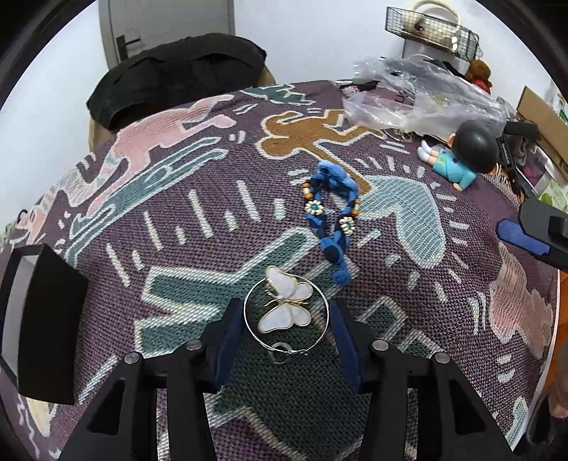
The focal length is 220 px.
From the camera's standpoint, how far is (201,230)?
6.34 inches

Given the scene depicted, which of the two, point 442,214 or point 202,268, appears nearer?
point 202,268

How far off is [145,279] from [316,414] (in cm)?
14.5

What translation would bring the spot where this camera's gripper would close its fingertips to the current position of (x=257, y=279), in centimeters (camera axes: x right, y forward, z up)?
(-1.8, 0.8, 1.3)

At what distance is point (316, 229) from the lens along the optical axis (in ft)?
0.52

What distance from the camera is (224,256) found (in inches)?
5.83

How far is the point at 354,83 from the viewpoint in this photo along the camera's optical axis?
1.252 feet

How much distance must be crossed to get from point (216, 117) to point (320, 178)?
0.759 ft

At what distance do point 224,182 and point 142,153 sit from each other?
168 mm

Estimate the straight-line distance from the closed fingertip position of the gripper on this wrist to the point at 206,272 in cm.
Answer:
5.7

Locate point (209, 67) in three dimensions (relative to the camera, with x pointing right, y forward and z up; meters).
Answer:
(-0.183, 0.367, 0.429)

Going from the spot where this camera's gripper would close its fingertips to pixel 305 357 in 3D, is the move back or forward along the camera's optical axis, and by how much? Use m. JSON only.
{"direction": "back", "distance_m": 0.019}

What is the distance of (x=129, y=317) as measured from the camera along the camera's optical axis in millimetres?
119

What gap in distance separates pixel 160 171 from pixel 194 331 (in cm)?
18.6

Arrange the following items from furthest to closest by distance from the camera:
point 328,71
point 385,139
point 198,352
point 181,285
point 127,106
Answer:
point 328,71
point 127,106
point 385,139
point 181,285
point 198,352

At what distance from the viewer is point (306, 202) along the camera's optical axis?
0.18 meters

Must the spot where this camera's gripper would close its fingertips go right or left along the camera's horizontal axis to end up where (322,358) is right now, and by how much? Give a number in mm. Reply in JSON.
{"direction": "right", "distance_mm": 21}

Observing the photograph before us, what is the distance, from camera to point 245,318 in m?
0.12

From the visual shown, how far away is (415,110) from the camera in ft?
0.65

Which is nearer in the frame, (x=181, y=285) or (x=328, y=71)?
(x=181, y=285)

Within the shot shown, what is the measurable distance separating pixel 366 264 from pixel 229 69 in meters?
0.53

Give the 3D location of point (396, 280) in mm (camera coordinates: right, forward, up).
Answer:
(77, 137, -24)

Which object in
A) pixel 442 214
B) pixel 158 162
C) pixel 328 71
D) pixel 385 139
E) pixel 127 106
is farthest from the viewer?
pixel 328 71

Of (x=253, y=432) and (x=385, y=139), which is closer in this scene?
(x=253, y=432)

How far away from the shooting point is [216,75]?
0.38 m

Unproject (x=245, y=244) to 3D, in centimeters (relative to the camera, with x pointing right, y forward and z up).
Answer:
(-2.9, 15.4, 0.2)

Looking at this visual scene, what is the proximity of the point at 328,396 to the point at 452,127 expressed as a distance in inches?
12.88
